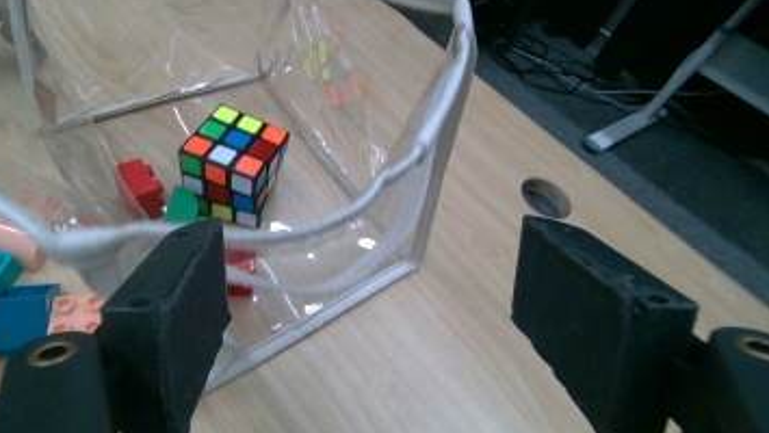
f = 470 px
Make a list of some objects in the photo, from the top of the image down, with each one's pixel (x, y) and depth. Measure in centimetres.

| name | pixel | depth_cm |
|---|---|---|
| rubik's cube | [232, 161] | 30.6 |
| red toy brick | [139, 178] | 31.4 |
| green toy brick | [183, 204] | 31.0 |
| pink toy brick | [83, 312] | 26.5 |

